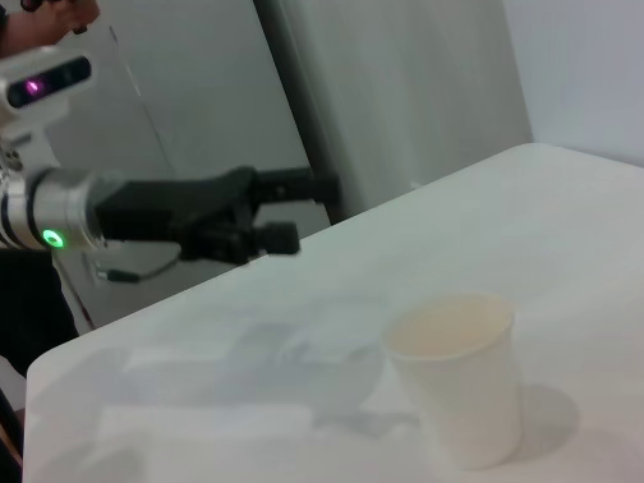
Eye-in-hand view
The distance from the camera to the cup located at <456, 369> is 0.41 meters.
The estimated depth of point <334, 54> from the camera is 1.98 meters.
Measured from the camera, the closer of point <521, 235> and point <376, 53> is point <521, 235>.
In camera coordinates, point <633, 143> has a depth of 0.74 meters.
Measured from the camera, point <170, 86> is 2.26 meters away.
